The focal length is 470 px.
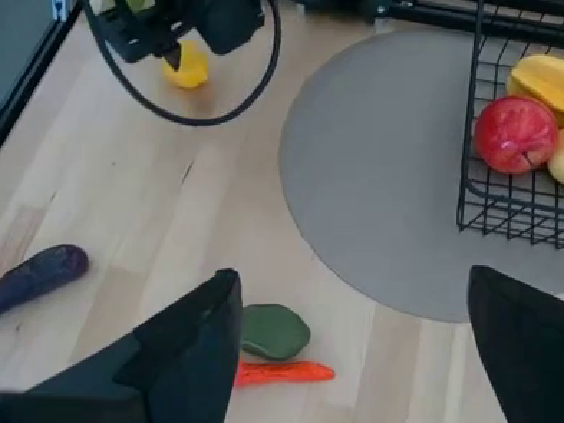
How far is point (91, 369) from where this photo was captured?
2.50 inches

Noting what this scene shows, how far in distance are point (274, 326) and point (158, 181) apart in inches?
8.79

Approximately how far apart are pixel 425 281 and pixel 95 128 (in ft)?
1.373

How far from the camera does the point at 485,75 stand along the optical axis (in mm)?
571

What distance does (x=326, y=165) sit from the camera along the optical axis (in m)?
0.528

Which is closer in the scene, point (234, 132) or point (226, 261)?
point (226, 261)

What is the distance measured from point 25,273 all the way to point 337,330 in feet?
1.004

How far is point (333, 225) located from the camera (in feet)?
1.629

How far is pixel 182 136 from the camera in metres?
0.556

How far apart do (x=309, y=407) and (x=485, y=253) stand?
239 millimetres

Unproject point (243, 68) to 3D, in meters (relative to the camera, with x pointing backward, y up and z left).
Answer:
(-0.596, 0.182, 0.048)

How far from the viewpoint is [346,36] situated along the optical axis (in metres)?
0.608

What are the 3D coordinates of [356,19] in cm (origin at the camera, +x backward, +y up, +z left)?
(-61.9, 25.7, -10.1)

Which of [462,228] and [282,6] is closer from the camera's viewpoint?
[462,228]

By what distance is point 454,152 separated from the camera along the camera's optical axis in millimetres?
526

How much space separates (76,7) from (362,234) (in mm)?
504

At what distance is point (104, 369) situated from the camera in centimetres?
6.3

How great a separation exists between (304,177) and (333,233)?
0.244 feet

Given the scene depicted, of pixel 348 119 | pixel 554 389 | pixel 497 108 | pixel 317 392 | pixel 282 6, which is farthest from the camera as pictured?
pixel 282 6

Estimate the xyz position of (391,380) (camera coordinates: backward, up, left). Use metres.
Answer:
(-0.426, -0.158, -0.102)

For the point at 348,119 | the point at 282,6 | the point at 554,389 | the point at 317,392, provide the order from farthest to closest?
the point at 282,6 > the point at 348,119 > the point at 317,392 > the point at 554,389

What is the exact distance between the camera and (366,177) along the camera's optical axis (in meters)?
0.519

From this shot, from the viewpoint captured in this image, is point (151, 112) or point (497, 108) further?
point (151, 112)
